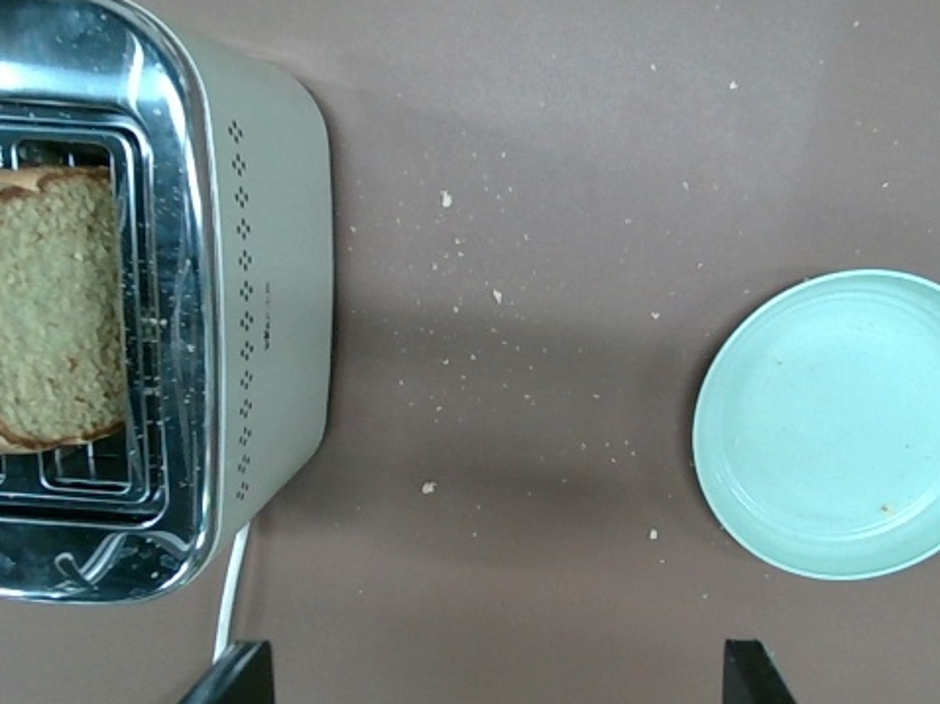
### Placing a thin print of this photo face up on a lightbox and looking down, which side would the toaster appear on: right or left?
left

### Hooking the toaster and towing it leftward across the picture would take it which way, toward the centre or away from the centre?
away from the centre

